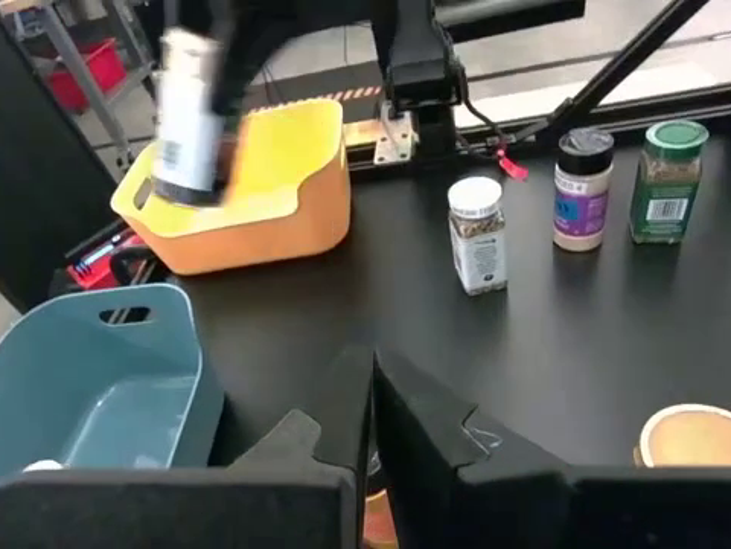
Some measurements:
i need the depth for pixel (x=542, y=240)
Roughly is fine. approx. 0.54 m
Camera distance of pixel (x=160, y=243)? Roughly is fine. approx. 0.56 m
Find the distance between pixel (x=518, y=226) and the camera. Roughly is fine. approx. 0.56 m
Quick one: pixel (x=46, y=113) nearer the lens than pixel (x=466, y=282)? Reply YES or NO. NO
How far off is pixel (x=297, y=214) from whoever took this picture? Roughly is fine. approx. 0.53 m
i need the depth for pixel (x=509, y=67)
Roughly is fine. approx. 2.69 m
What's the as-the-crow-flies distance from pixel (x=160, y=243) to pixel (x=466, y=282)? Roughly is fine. approx. 0.35 m
